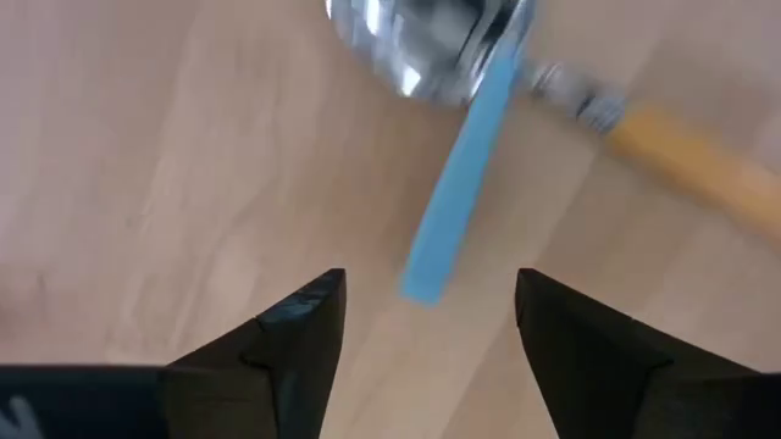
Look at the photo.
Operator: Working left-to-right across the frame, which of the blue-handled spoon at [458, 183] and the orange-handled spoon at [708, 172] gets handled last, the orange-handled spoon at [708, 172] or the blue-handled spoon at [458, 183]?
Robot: The orange-handled spoon
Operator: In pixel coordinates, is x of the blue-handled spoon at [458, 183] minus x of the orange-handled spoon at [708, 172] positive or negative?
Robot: Negative
